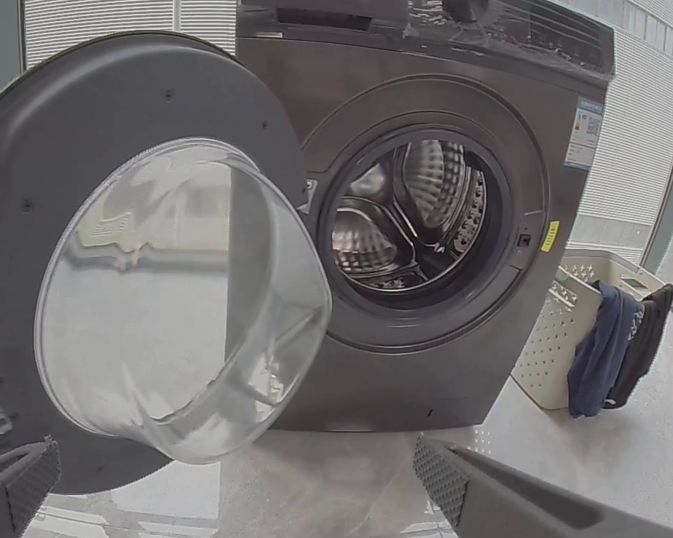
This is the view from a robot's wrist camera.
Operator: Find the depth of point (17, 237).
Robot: 16.9 cm
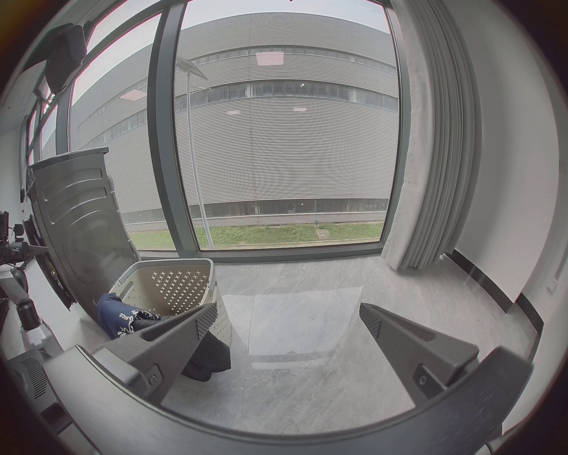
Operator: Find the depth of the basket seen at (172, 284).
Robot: 52.1 cm
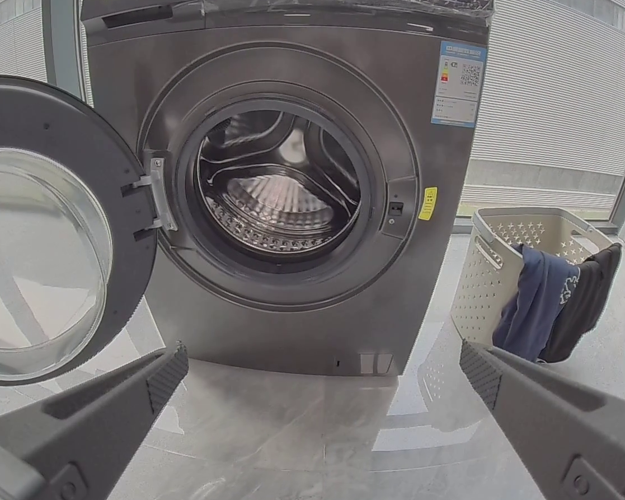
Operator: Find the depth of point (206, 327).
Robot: 61.7 cm
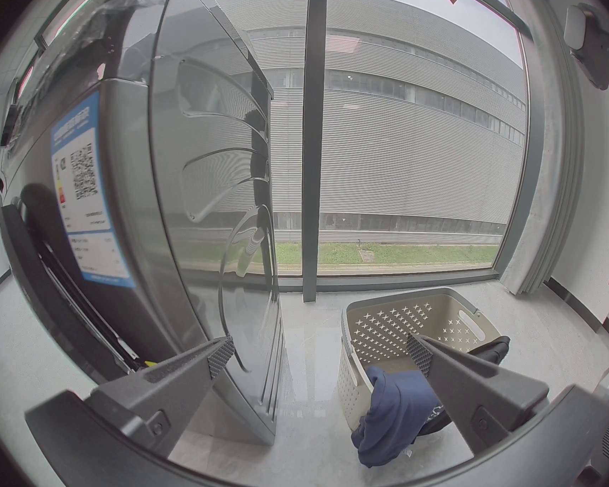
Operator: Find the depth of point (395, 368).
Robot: 54.7 cm
